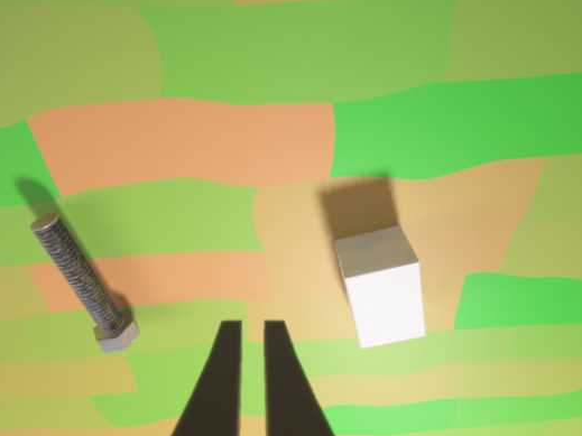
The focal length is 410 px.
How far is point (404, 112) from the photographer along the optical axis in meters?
0.261

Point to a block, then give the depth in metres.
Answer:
[382,286], 0.281 metres

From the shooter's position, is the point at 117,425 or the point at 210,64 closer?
the point at 210,64

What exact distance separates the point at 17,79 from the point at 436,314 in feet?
1.176

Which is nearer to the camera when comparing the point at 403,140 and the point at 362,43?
the point at 362,43

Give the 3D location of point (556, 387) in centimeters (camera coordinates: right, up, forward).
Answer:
(27.6, -17.7, 43.5)

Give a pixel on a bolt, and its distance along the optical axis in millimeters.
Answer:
[86,285], 290 millimeters

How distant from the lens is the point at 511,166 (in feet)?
0.945

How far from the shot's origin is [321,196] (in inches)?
11.40

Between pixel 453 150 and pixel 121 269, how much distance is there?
258 millimetres

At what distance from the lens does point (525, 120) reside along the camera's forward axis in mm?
271

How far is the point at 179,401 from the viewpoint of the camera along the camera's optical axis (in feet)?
1.346

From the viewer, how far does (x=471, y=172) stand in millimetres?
288

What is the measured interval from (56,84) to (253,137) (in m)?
0.121

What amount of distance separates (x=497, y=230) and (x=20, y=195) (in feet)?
1.140

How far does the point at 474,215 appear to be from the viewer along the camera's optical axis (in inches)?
12.14

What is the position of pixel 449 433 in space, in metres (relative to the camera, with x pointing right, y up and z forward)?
(0.182, -0.249, 0.473)

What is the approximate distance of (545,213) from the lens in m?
0.312
